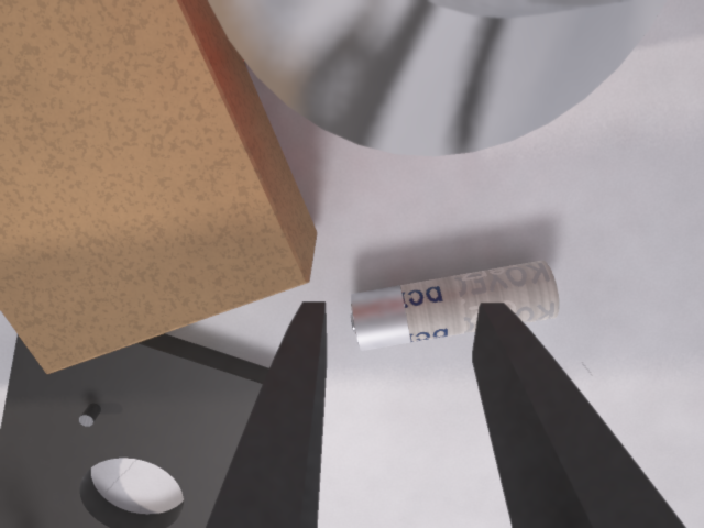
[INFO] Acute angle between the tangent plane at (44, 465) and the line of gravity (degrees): 90°
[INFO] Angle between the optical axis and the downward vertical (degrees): 23°
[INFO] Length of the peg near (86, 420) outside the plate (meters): 0.007 meters
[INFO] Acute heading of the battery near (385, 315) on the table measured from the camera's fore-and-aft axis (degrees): 80°
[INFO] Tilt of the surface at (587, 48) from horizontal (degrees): 57°
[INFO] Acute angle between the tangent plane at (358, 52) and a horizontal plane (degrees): 57°
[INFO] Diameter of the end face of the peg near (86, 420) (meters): 0.005 meters
